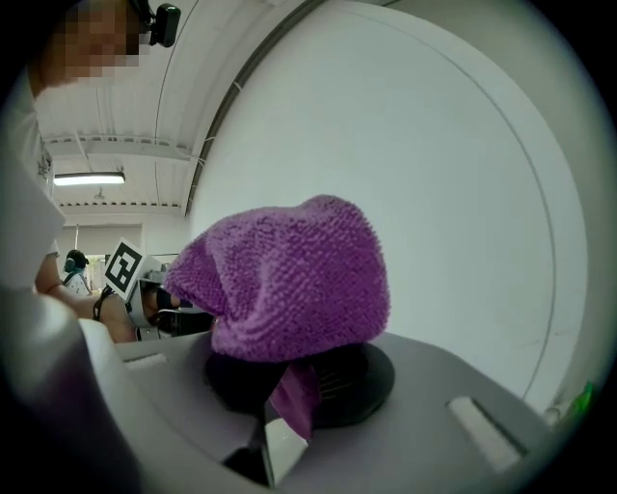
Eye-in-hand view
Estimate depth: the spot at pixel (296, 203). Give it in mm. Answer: 414 mm from the camera.
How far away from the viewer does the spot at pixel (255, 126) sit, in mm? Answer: 606 mm, roughly.
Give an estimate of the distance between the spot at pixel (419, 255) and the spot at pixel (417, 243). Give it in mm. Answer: They're about 20 mm apart.
